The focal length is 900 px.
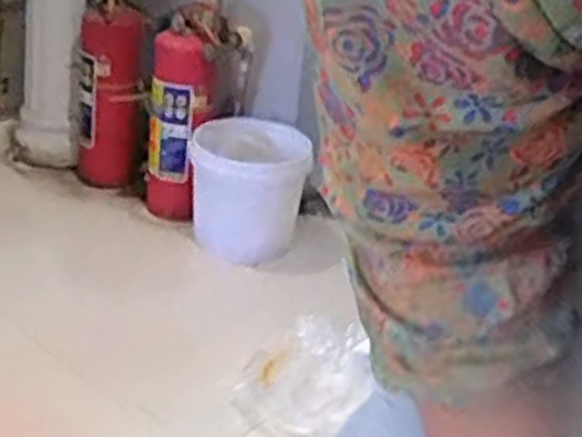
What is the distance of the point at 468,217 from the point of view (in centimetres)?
39.3

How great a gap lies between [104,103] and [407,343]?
59.96 inches

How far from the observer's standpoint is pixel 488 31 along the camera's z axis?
0.256 meters

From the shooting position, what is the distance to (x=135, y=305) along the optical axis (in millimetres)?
1660

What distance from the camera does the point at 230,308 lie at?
1650 millimetres

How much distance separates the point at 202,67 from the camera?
1783 mm

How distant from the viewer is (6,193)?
191.7cm

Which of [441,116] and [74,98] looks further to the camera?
[74,98]

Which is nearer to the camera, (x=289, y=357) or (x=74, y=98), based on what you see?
(x=289, y=357)

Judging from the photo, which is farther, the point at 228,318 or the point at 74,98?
the point at 74,98

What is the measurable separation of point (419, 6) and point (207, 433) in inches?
44.73

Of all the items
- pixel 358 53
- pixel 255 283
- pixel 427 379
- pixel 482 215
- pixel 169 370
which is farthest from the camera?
pixel 255 283

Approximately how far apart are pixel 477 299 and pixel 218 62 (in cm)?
143.0

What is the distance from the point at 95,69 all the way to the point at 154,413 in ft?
2.651

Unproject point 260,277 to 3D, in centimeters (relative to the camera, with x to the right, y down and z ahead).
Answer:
(-5.9, 11.2, 172.8)

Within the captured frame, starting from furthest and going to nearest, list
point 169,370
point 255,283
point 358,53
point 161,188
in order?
point 161,188
point 255,283
point 169,370
point 358,53

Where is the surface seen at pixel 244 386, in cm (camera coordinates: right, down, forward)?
(-7.2, 25.5, 138.4)

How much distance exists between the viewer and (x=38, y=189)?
1.955 m

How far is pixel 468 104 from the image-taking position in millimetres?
318

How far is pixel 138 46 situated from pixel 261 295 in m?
0.616

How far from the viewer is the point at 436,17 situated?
0.259 m

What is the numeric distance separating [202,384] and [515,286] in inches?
42.36

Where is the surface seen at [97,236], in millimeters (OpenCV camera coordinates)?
(-393, 37, 1816)
